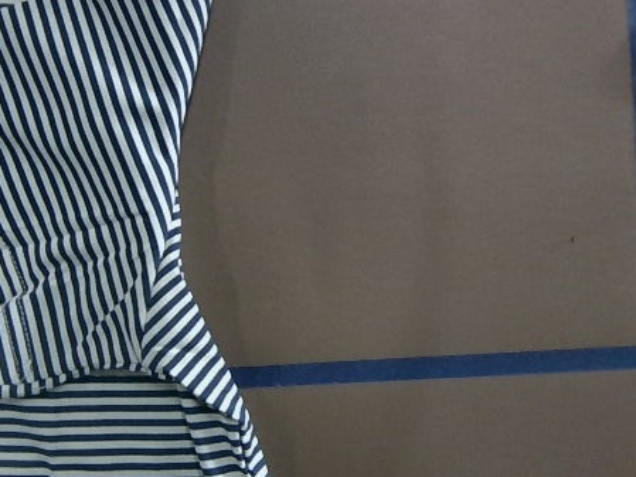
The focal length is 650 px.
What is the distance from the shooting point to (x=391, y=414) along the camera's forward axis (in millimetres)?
287

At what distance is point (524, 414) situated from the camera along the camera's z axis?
0.288 m

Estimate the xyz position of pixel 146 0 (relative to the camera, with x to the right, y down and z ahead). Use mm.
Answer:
(-73, -101, 275)

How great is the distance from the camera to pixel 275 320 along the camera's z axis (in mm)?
286

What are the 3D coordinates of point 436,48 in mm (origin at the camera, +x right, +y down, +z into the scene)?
(51, -83, 288)

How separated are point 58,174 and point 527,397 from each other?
0.224 metres

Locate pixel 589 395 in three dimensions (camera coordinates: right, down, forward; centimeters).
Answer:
(11.6, 6.7, 28.8)

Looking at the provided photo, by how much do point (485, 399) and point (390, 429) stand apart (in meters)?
0.043

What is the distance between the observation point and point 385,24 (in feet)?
0.946

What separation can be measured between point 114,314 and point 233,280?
0.172ft

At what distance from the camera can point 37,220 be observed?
280 mm

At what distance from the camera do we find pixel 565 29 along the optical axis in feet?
0.949

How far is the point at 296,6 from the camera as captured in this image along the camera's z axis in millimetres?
288

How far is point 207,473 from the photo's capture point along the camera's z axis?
0.893ft

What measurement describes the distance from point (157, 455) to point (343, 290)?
107mm

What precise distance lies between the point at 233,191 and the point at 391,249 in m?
0.074

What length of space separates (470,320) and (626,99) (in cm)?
11.6

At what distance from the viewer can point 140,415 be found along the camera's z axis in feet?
0.920
